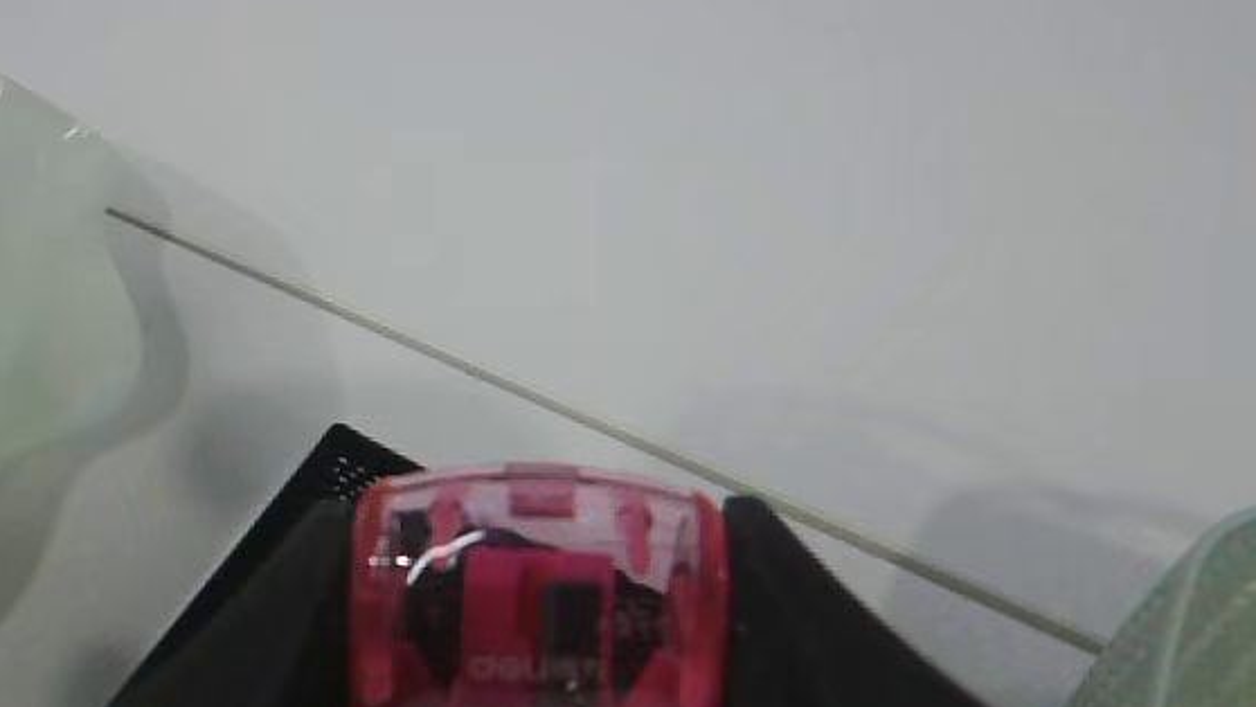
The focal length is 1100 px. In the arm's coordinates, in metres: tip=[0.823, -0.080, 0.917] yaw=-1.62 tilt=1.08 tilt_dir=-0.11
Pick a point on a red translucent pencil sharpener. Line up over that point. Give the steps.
Red translucent pencil sharpener: at (541, 696)
Going straight down, the gripper lands at: (530, 531)
Error right in the image ≈ 0.000 m
Error up in the image ≈ -0.020 m
Image right, in the arm's axes = (cos(yaw), sin(yaw)) = (cos(-1.62), sin(-1.62)) = (-0.049, -0.999)
Image up, in the arm's axes = (-sin(yaw), cos(yaw)) = (0.999, -0.049)
Move = error right · image right + error up · image up = 0.000 · (-0.049, -0.999) + (-0.020) · (0.999, -0.049) = (-0.020, 0.001) m
Target = tip + move = (0.823, -0.080) + (-0.020, 0.001) = (0.803, -0.079) m
Length of the move = √((-0.020)² + 0.001²) = 0.02002 m
Already lined up (within 0.02 m)? 0.02002 ≥ 0.02, so no
